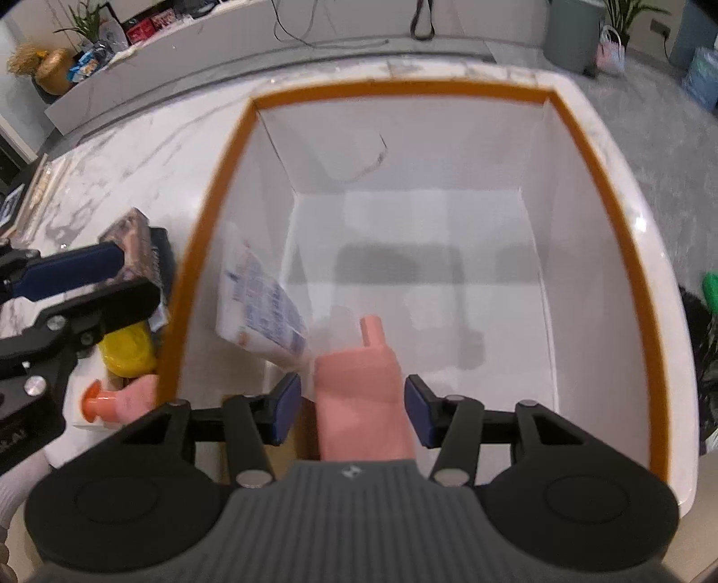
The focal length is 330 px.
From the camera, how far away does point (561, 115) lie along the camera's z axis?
158 mm

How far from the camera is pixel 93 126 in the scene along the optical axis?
4.745 ft

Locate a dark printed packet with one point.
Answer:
(139, 251)

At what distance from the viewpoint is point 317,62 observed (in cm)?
114.7

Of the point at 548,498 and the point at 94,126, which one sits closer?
the point at 548,498

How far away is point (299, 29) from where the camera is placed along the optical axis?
3.757 feet

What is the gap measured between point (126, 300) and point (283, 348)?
9.1 centimetres

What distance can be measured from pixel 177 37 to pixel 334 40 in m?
0.808

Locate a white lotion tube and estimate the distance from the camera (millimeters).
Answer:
(260,305), 160 millimeters

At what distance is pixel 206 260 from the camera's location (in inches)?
6.14

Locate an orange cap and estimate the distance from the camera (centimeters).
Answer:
(117, 397), 18.4 centimeters

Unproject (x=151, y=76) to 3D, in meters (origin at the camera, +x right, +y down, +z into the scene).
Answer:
(-1.120, -1.250, 1.296)

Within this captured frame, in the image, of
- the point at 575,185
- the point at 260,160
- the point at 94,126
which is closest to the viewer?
the point at 575,185

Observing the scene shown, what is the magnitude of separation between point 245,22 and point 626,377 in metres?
1.754

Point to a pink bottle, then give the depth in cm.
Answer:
(359, 381), 15.5 cm

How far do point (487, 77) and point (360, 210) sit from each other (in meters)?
0.283

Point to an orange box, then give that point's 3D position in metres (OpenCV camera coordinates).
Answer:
[628, 233], at (0.125, -0.031, 0.113)

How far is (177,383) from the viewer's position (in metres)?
0.130

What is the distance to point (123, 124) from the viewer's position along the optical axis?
0.457m

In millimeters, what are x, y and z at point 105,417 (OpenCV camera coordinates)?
(-179, 83, 184)

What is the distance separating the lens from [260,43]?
1.203 m

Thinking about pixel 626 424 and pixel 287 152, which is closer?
pixel 626 424
